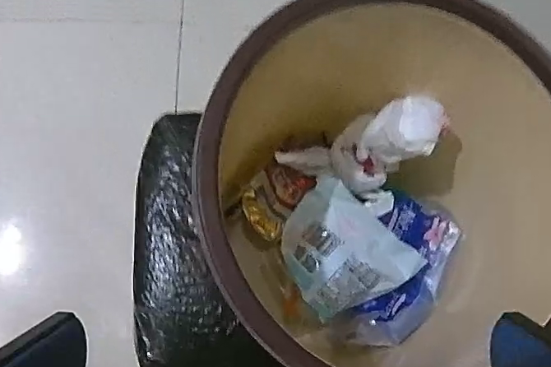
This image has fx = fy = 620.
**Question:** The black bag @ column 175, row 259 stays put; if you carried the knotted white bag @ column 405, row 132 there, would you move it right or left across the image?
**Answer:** left

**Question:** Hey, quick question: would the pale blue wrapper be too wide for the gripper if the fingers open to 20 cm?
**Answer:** No.

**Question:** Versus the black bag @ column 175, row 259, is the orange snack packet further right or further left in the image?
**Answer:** right

